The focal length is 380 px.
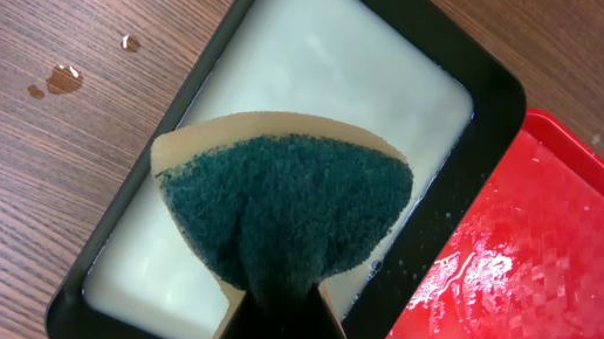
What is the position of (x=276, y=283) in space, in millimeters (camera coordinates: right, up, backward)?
(-5, -24, -79)

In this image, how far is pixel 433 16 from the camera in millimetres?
220

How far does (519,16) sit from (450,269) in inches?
7.62

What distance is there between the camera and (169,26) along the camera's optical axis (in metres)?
0.22

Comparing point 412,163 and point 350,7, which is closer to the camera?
point 350,7

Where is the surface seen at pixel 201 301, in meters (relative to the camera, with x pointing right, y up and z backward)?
(-0.066, -0.087, -0.248)

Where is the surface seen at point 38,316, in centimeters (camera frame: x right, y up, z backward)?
(-16.4, -9.1, -22.6)

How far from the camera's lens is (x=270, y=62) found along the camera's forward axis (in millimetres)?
234

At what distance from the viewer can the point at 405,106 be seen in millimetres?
262

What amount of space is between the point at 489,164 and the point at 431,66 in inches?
2.99

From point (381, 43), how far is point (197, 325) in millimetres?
223

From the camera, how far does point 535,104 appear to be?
0.29 metres

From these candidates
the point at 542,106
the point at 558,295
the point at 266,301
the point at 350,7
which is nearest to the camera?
the point at 266,301

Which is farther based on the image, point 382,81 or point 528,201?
point 528,201

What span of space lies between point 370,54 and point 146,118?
14.7 centimetres

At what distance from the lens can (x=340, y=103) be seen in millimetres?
250

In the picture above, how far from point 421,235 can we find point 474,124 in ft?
0.29

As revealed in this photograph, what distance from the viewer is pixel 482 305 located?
0.31m

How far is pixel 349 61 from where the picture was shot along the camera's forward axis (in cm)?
24.7

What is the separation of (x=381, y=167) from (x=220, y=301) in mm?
204

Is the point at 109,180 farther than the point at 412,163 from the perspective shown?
No

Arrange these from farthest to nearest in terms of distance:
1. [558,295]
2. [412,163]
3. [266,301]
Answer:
[558,295]
[412,163]
[266,301]

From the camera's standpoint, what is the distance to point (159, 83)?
0.726 feet
